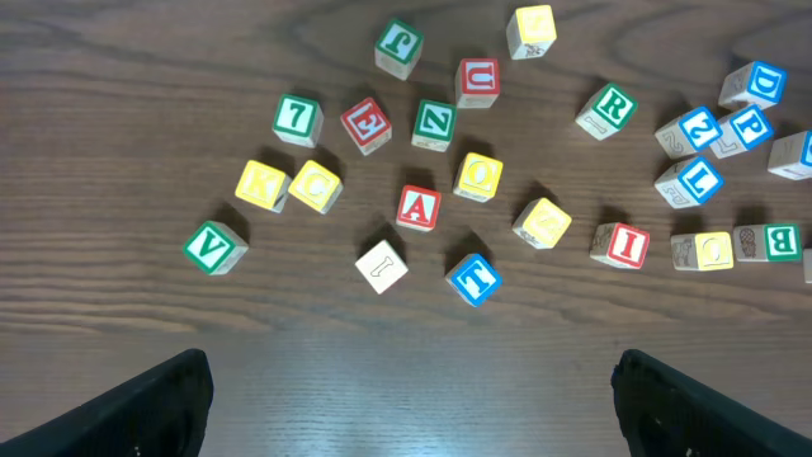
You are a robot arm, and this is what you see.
Question: the block near (216, 248) how wide
Report lengths in millimetres.
Answer: I'd put it at 36mm.

Question: What is the true 3D distance from the wooden cube near (530, 26) to the block near (216, 248) in millimetres?
Answer: It comes to 302mm.

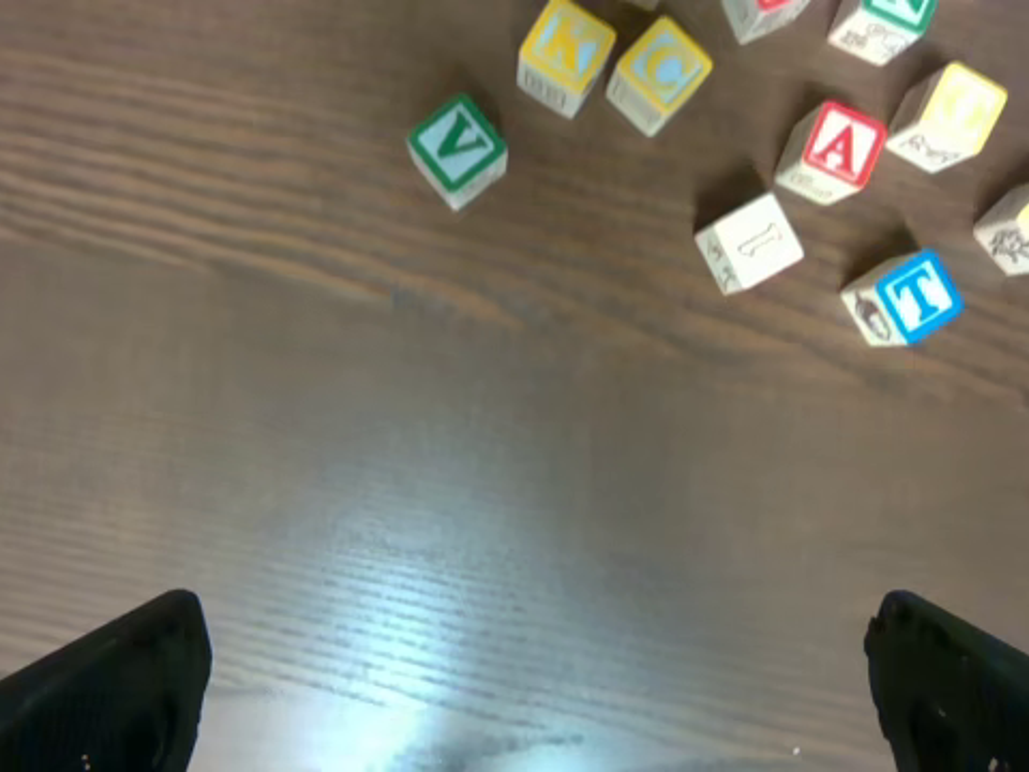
Question: the wooden cube near (834, 146) how wide
Report lengths in millimetres.
Answer: I'd put it at 35mm.

Question: What is the true 3D distance from the wooden cube near (834, 146) to the block near (663, 71) in millimetres?
Answer: It comes to 78mm.

